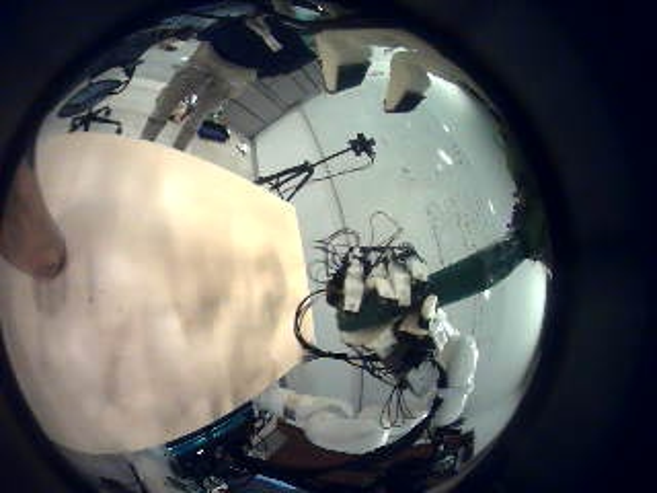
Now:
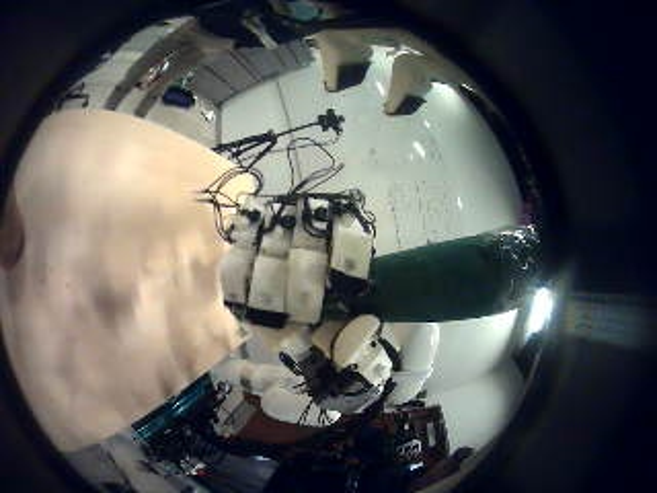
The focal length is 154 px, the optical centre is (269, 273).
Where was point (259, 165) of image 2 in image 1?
[299, 195]
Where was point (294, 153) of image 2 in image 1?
[331, 181]
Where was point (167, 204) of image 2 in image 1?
[222, 237]
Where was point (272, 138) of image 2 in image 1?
[309, 169]
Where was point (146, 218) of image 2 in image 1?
[204, 250]
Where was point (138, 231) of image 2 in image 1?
[196, 261]
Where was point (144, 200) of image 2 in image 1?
[201, 233]
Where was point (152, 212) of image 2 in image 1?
[209, 244]
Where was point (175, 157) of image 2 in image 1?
[226, 193]
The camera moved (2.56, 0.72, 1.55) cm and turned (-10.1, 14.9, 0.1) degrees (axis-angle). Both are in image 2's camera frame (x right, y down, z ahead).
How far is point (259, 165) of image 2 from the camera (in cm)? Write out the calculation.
Same point in image 1: (299, 195)
Lens distortion: too large to triangulate
Depth by eye ≈ 105.8 cm
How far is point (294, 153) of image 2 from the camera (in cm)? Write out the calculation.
Same point in image 1: (331, 181)
Lens distortion: too large to triangulate
Depth by eye ≈ 90.9 cm
